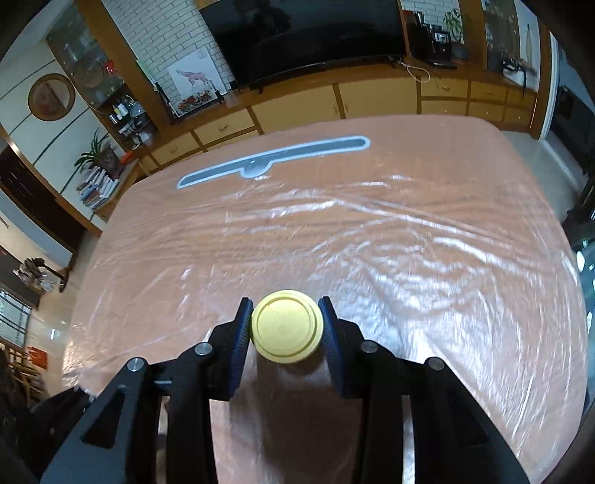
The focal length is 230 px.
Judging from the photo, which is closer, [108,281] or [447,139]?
[447,139]

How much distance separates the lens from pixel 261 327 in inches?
4.25

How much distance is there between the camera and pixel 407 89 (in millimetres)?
1076

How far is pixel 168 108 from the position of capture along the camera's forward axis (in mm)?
1520

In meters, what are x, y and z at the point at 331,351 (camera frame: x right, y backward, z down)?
(0.019, -0.089, 0.042)

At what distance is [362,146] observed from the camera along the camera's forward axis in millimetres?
230

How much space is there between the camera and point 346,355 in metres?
0.078

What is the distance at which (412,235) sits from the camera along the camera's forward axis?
161 millimetres

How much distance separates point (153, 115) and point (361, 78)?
1689 millimetres

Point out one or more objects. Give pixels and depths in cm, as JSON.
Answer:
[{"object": "yellow cup", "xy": [286, 327], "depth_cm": 10.6}]

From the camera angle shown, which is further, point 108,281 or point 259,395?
point 108,281

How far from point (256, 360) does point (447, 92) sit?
1.868m

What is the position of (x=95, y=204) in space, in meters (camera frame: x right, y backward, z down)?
(-1.526, -1.326, -0.367)

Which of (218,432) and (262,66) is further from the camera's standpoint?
(262,66)

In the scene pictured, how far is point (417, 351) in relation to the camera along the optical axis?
4.70 inches

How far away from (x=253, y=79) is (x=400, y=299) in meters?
1.682

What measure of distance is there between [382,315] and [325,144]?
203 mm

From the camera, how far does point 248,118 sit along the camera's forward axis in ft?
4.479
